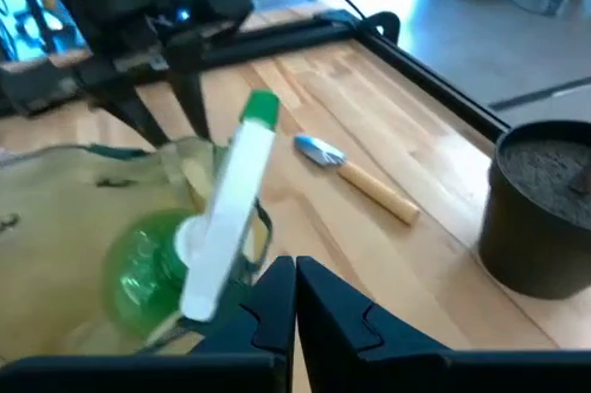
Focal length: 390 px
[request] If this photo were rotated 180 degrees, would the handle end up right of centre?
[reply] No
[request] To keep the part of the dark plant pot at x=546, y=256 in view, which half of the photo should you cover, the left or right?
[reply] Left
[request] After a quarter turn to the left, which edge would the handle be closer to, the top or bottom?
[reply] Top
